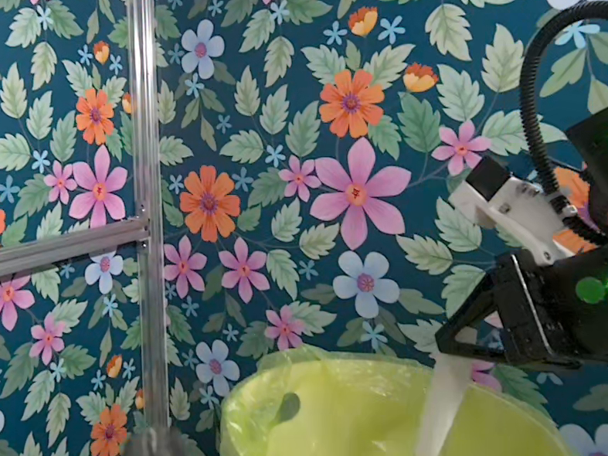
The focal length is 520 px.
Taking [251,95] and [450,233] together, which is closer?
[450,233]

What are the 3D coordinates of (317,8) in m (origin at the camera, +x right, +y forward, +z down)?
(0.016, 0.751, -0.297)

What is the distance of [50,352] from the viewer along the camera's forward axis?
0.736 metres

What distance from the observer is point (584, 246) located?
0.454 meters

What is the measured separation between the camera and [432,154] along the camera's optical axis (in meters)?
0.725

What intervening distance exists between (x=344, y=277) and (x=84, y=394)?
1.455 feet

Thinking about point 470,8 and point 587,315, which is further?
point 470,8

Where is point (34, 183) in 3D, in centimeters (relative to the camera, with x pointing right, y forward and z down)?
(-38.9, 68.2, -5.7)

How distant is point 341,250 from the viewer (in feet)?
2.593

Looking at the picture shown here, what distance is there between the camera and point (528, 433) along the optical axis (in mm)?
508

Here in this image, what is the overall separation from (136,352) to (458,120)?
2.049ft

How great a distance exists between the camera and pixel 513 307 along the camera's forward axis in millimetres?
398

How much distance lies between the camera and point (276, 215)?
821 mm

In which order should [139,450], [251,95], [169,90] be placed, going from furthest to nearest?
[169,90]
[251,95]
[139,450]

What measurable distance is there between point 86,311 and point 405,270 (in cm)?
48.2

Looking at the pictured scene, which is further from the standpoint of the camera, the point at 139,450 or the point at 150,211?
the point at 150,211

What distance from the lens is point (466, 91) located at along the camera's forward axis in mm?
697

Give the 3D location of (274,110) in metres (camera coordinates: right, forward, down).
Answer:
(-0.049, 0.797, -0.169)

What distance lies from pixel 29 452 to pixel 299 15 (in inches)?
28.26

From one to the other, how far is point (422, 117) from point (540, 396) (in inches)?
13.25

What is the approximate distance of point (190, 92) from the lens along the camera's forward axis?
0.856 meters

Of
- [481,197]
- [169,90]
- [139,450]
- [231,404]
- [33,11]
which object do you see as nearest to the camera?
[139,450]

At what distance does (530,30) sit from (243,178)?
1.356ft
